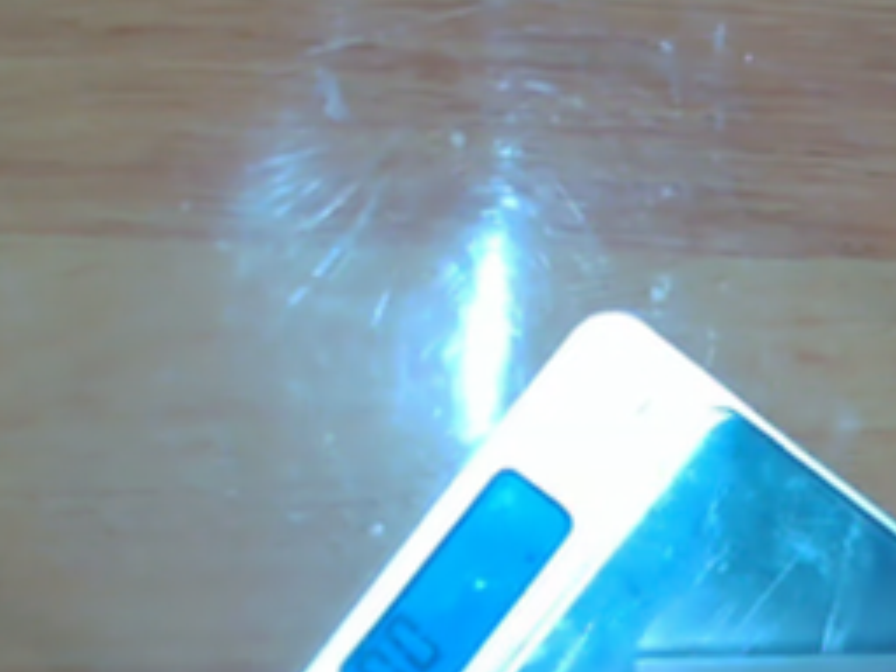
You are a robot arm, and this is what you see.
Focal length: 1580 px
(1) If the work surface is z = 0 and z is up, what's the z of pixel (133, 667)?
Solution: Roughly 0 millimeters
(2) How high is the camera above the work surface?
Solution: Roughly 262 millimeters
